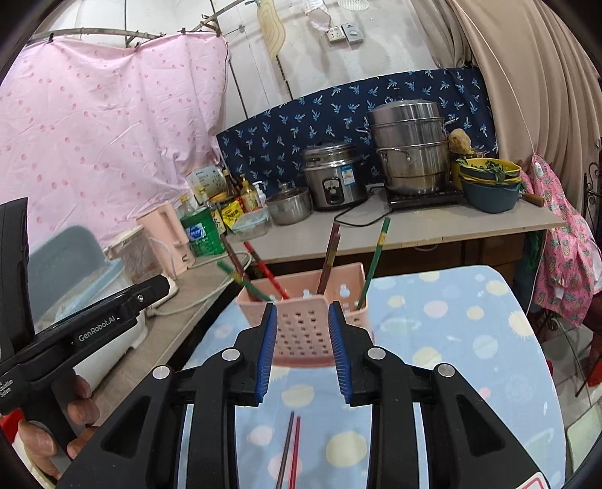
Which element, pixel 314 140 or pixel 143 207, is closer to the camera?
pixel 143 207

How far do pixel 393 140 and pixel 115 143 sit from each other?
3.216ft

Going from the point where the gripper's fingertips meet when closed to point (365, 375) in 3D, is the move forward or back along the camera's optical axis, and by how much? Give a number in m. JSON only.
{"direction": "back", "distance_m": 0.060}

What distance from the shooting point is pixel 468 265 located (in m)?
0.656

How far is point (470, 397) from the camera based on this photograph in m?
0.047

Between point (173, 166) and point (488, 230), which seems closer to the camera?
point (488, 230)

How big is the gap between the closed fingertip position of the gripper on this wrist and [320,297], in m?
0.161

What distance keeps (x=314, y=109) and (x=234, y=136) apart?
0.465 m

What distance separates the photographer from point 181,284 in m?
0.650

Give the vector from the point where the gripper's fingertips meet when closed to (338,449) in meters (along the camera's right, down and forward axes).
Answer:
(0.044, 0.212, 0.085)

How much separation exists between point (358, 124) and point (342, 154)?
0.274m

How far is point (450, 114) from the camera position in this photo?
0.768 m

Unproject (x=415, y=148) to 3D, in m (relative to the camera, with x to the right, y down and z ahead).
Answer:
(0.351, -0.325, 0.616)

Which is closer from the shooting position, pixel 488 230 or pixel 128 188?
pixel 488 230

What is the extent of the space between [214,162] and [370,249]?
3.424 feet

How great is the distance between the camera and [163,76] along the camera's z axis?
28.38 inches

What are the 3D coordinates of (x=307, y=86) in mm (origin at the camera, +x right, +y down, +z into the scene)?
(24, -867, 994)

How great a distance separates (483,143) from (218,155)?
1369 mm

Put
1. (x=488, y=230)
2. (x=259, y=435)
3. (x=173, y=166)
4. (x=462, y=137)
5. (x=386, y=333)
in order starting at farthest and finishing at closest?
(x=173, y=166) → (x=462, y=137) → (x=488, y=230) → (x=386, y=333) → (x=259, y=435)

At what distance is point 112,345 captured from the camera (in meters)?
0.332

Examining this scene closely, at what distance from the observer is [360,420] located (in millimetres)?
244

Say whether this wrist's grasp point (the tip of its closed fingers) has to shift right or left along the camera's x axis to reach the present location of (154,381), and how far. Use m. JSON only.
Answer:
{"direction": "left", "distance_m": 0.050}

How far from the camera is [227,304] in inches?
25.09

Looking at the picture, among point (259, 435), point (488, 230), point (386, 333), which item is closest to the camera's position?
point (259, 435)

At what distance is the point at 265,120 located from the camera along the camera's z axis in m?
1.043

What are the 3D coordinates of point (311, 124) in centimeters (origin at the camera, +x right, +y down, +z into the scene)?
(4.2, -61.5, 100.2)

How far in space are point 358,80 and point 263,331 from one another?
1.132 metres
